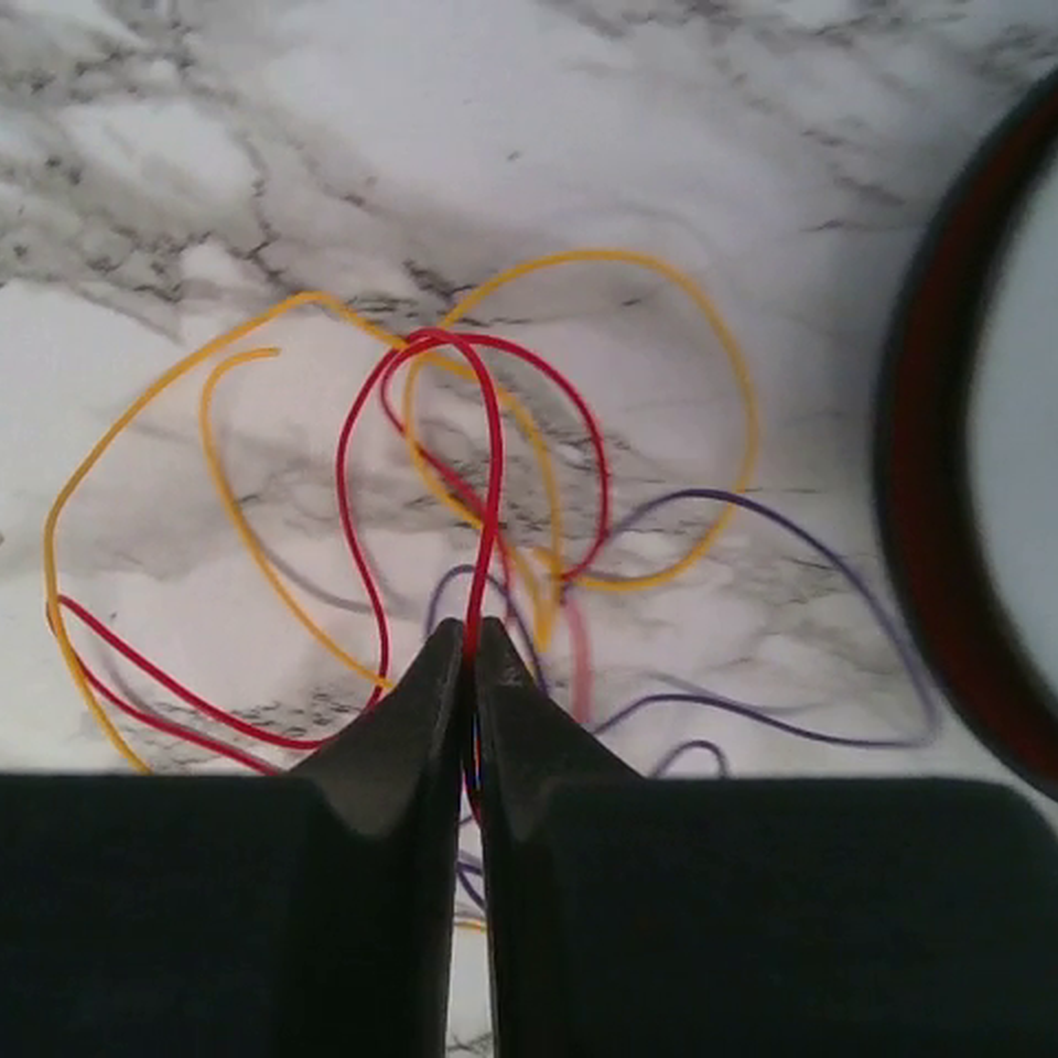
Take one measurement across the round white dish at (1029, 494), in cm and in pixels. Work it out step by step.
True size ≈ 15.7 cm
Endpoints: (1029, 93), (1029, 781)
Size in the image = 781 − 93 = 688 px
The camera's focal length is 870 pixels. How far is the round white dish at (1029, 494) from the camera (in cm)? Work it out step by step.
Depth = focal length × true size ÷ size in the image = 870 × 15.7 ÷ 688 = 19.9 cm
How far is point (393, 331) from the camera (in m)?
0.21
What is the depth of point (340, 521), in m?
0.21
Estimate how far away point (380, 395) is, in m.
0.21
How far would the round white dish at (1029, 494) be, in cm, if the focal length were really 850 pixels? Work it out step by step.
Depth = focal length × true size ÷ size in the image = 850 × 15.7 ÷ 688 = 19.4 cm
